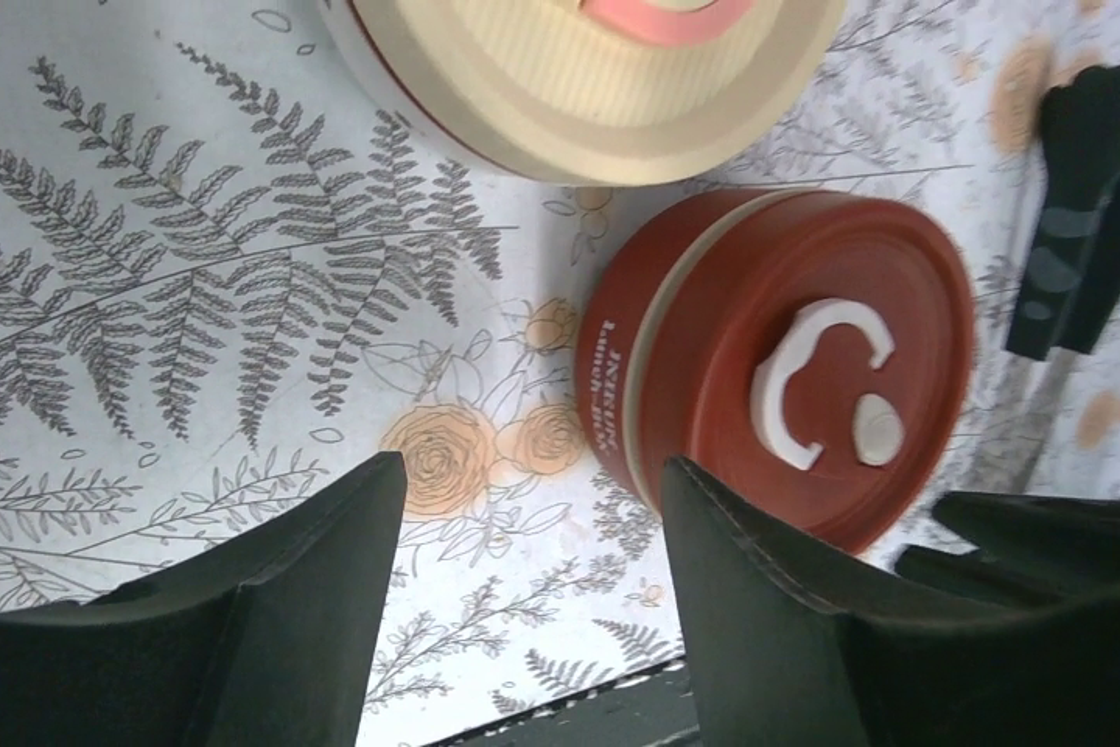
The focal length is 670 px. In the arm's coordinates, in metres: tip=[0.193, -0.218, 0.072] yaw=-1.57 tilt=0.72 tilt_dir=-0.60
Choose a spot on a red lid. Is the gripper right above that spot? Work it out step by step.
Red lid: at (829, 245)
Spot straight below the gripper: (439, 383)
Gap right in the picture ≈ 0.086 m
Gap up in the picture ≈ 0.045 m
Picture right, in the arm's axes = (cos(yaw), sin(yaw)) = (cos(-1.57), sin(-1.57)) = (0.001, -1.000)
Picture up, in the arm's axes = (-sin(yaw), cos(yaw)) = (1.000, 0.001)
Move = gap right * picture right + gap up * picture up = 0.086 * (0.001, -1.000) + 0.045 * (1.000, 0.001) = (0.045, -0.086) m
New position = tip + move = (0.193, -0.218) + (0.045, -0.086) = (0.238, -0.304) m
Length of the move = sqrt(0.045^2 + (-0.086)^2) = 0.097 m
Lined up (within 0.02 m)? 0.097 >= 0.02, so no
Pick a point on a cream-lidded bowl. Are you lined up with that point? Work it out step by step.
Cream-lidded bowl: at (570, 92)
Spot straight below the gripper: (439, 383)
Gap right in the picture ≈ 0.010 m
Gap up in the picture ≈ 0.078 m
Picture right, in the arm's axes = (cos(yaw), sin(yaw)) = (cos(-1.57), sin(-1.57)) = (0.001, -1.000)
Picture up, in the arm's axes = (-sin(yaw), cos(yaw)) = (1.000, 0.001)
Move = gap right * picture right + gap up * picture up = 0.010 * (0.001, -1.000) + 0.078 * (1.000, 0.001) = (0.078, -0.010) m
New position = tip + move = (0.193, -0.218) + (0.078, -0.010) = (0.271, -0.228) m
Length of the move = sqrt(0.078^2 + (-0.010)^2) = 0.079 m
Lined up (within 0.02 m)? 0.079 >= 0.02, so no
